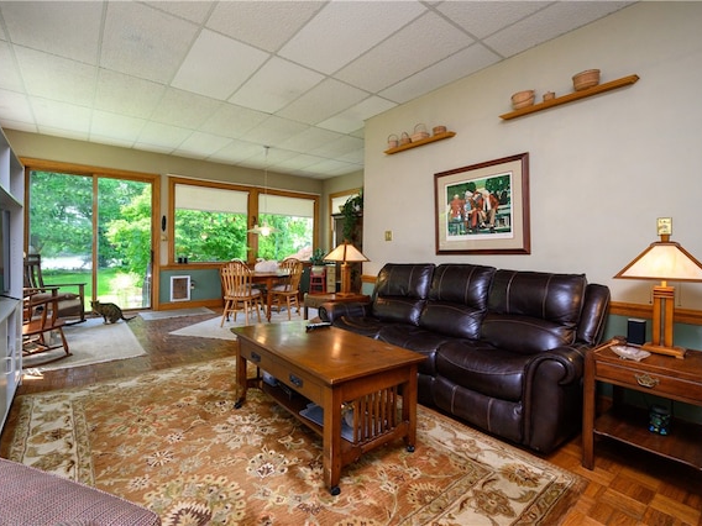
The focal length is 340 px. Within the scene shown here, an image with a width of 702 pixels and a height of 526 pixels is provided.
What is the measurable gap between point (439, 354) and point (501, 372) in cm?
41

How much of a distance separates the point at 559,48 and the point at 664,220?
1.55 m

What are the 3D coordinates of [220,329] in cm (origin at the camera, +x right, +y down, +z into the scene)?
(-181, 91, 469)

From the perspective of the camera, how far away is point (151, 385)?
2.73 meters

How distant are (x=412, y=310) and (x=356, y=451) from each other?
1.57 m

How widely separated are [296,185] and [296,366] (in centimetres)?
631

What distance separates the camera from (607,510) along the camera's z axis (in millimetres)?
1530

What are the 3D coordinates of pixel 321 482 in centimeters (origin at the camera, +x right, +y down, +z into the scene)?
(-14, 105, 164)

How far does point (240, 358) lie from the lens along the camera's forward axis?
241 centimetres

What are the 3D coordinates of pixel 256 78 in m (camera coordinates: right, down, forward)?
(-0.93, -1.80, 3.31)

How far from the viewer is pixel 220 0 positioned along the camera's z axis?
224 cm

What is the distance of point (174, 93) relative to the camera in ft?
11.8

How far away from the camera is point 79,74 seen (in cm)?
321

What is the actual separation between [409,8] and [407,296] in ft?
7.36

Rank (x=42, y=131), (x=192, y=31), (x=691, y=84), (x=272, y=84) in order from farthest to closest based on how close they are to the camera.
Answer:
1. (x=42, y=131)
2. (x=272, y=84)
3. (x=192, y=31)
4. (x=691, y=84)

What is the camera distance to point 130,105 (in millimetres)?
3918

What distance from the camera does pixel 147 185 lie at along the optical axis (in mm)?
5885

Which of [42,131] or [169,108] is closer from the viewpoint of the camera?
[169,108]

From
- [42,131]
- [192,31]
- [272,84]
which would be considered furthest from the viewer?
[42,131]

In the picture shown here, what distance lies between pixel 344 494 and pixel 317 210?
685cm

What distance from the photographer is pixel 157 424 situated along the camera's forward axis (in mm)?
2144

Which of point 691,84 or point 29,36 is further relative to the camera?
point 29,36

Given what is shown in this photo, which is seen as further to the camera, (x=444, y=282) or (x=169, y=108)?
(x=169, y=108)
